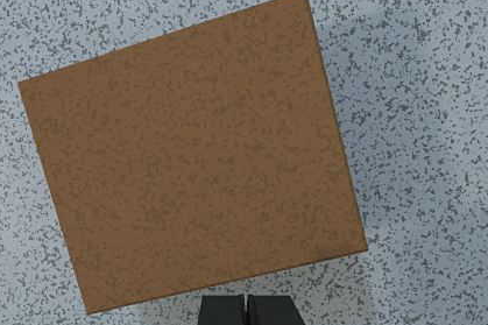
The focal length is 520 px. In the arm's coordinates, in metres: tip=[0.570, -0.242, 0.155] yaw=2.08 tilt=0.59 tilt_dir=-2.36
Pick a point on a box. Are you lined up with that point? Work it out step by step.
Box: at (197, 157)
Where the gripper would land: (259, 252)
Gap right in the picture ≈ -0.013 m
Gap up in the picture ≈ 0.032 m
Picture right, in the arm's axes = (cos(yaw), sin(yaw)) = (cos(2.08), sin(2.08)) = (-0.487, 0.873)
Picture up, in the arm's axes = (-sin(yaw), cos(yaw)) = (-0.873, -0.487)
Move = gap right × picture right + gap up × picture up = -0.013 × (-0.487, 0.873) + 0.032 × (-0.873, -0.487) = (-0.022, -0.027) m
Goal = tip + move = (0.570, -0.242) + (-0.022, -0.027) = (0.548, -0.269) m
Length of the move = √((-0.022)² + (-0.027)²) = 0.035 m
Lined up (within 0.02 m)? 0.035 ≥ 0.02, so no
